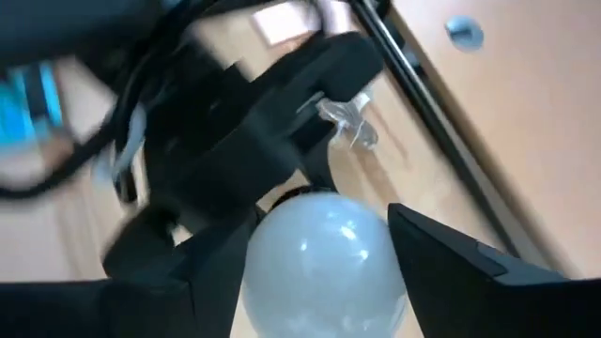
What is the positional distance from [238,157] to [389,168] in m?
0.397

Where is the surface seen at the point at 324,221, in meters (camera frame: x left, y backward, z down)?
(-0.008, -0.094, 0.016)

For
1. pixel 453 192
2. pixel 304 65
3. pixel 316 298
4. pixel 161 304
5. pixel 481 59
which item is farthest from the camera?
pixel 481 59

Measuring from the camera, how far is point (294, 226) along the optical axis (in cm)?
9.4

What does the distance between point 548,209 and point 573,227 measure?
0.041 m

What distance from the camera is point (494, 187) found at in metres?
0.476

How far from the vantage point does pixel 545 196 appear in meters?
0.476

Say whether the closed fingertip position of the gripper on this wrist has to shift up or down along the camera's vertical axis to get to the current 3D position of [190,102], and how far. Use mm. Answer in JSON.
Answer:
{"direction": "up", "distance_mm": 47}

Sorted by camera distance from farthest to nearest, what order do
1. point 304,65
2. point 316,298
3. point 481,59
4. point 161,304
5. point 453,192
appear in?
point 481,59
point 453,192
point 304,65
point 316,298
point 161,304

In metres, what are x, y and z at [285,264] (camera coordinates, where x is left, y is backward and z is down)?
(0.004, -0.091, 0.028)

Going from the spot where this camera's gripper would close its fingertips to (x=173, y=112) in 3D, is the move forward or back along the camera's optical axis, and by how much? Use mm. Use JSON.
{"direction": "forward", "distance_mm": 25}

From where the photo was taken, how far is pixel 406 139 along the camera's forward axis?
1.626ft

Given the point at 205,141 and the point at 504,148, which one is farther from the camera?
the point at 504,148

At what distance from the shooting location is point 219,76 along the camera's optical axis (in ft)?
0.414

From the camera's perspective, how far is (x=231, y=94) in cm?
11.7

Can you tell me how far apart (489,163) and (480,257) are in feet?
1.641

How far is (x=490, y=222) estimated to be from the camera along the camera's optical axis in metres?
0.458

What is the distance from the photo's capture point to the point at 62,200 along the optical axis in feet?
1.398

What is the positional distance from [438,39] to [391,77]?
0.424 ft

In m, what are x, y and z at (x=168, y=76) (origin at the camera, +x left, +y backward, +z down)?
(0.057, -0.135, -0.041)

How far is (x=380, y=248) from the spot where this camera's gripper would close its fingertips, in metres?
0.022

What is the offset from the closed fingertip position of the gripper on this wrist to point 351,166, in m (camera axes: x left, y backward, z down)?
(-0.071, -0.363, -0.022)

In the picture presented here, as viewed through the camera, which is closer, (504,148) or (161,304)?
(161,304)

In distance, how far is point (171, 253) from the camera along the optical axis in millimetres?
71

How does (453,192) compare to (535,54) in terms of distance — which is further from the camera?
(535,54)

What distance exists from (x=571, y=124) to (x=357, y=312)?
0.641 metres

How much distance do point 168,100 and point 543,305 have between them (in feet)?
0.455
